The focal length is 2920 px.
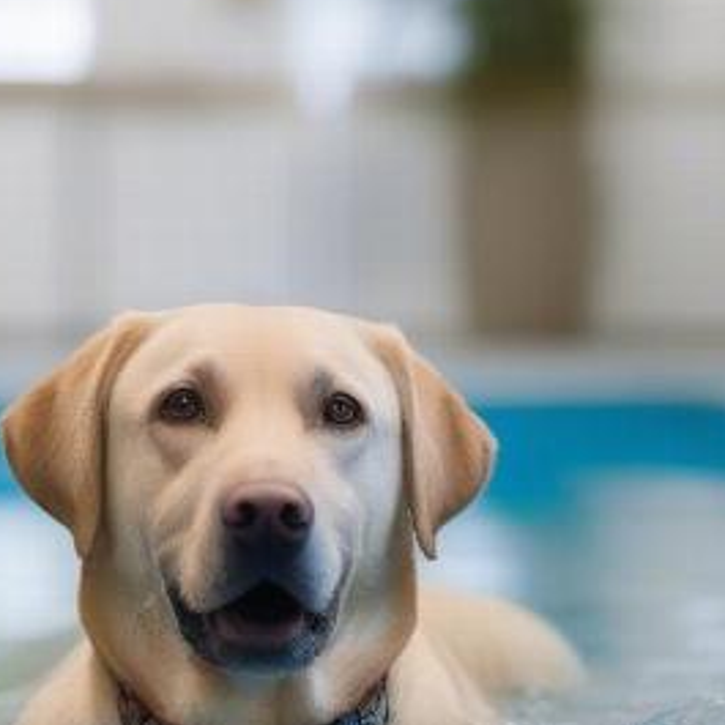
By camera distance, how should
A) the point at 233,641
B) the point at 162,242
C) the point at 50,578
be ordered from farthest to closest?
1. the point at 162,242
2. the point at 50,578
3. the point at 233,641

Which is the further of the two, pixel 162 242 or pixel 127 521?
pixel 162 242

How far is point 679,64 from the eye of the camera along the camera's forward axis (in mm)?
14953

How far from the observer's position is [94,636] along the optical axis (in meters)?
3.20

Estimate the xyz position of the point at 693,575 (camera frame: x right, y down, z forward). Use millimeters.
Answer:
(702, 453, 6198)

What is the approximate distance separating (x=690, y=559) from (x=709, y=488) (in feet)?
6.12

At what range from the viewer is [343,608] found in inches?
122

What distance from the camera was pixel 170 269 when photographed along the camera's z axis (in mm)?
14425

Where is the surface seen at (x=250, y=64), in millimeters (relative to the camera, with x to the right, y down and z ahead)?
(-576, -1529, 15043)

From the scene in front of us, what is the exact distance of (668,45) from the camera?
1494 cm

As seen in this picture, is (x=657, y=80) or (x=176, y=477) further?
(x=657, y=80)

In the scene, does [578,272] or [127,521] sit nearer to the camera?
[127,521]

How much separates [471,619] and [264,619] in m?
1.43

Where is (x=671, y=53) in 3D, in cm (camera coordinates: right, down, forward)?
(157, -157, 1495)

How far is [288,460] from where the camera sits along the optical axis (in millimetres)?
2912

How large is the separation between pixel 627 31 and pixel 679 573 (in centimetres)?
887

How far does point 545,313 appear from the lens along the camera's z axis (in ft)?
48.1

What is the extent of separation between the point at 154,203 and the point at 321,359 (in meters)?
11.5

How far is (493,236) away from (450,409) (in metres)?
11.3

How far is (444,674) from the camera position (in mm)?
3575

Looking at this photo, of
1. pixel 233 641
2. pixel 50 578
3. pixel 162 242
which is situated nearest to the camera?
pixel 233 641

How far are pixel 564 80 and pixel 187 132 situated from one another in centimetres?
189

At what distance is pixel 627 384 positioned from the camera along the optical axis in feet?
34.6
